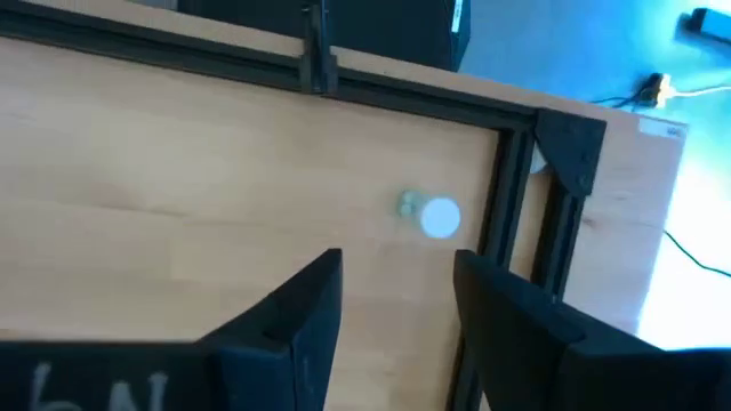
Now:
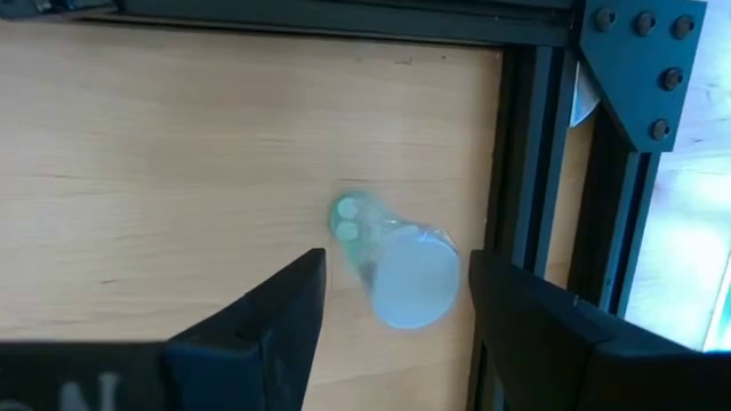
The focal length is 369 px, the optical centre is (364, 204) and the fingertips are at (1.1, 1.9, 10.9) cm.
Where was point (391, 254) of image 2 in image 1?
[430, 210]
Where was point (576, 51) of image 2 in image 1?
[534, 136]
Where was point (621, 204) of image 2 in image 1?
[561, 223]
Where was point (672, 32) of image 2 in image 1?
[587, 134]
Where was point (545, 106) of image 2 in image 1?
[517, 160]
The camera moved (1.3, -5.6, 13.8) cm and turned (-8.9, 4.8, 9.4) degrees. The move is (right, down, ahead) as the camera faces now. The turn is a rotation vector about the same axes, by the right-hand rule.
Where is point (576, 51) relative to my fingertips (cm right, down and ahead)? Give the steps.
Same point in image 1: (534, 136)
Lens distortion: small
Corrected for the turn = (534, 136) rotated by (8.9, -4.8, -9.4) degrees = (487, 53)
Disparity in x = 487 - 576 = -89 px
Pixels from centre = 487 - 364 = 123 px
Depth = (focal length * move right - pixels from centre * move ahead) / disparity = (369 * 1.3 - 123 * 13.8) / (-89) = (479.7 - 1697.4) / (-89) = -1217.7 / (-89) = 13.7 cm
Right of the camera = (x - centre x) * depth / focal length = (576 - 364) * 13.7 / 369 = 7.9 cm
Down from the camera = (y - centre y) * depth / focal length = (51 - 204) * 13.7 / 369 = -5.7 cm
From the fingertips = (right, down, depth) - fingertips = (7.9, -5.7, 13.7) - (1.1, 1.9, 10.9) = (6.8, -7.6, 2.8) cm
Would the fingertips close on that exact spot? no
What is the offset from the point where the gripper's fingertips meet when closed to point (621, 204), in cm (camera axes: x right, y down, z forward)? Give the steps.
Same point in image 1: (561, 223)
Lens distortion: small
Corrected for the turn = (561, 223) rotated by (8.9, -4.8, -9.4) degrees = (521, 137)
Disparity in x = 521 - 621 = -100 px
Pixels from centre = 521 - 364 = 157 px
Depth = (focal length * move right - pixels from centre * move ahead) / disparity = (369 * 1.3 - 157 * 13.8) / (-100) = (479.7 - 2166.6) / (-100) = -1686.9 / (-100) = 16.9 cm
Right of the camera ≈ 12.0 cm
Down from the camera ≈ 0.0 cm
From the fingertips = (right, down, depth) - fingertips = (12.0, 0.0, 16.9) - (1.1, 1.9, 10.9) = (10.9, -1.9, 6.0) cm
Would the fingertips close on that exact spot? no
